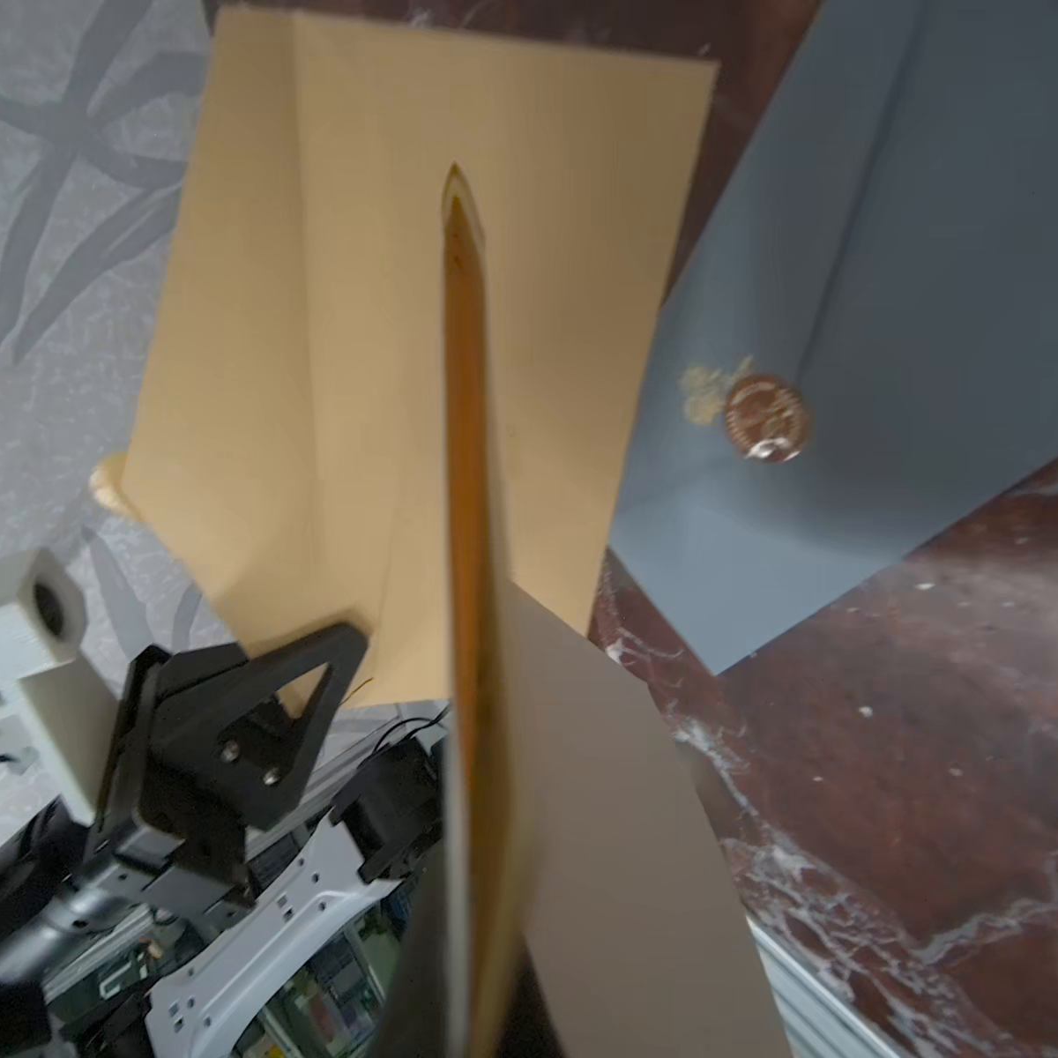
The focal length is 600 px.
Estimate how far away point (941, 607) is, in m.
0.184
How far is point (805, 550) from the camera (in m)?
0.213
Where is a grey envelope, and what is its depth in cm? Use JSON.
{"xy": [1016, 218], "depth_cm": 13.5}
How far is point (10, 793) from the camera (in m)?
0.616
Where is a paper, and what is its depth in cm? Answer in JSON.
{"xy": [286, 443], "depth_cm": 18.4}
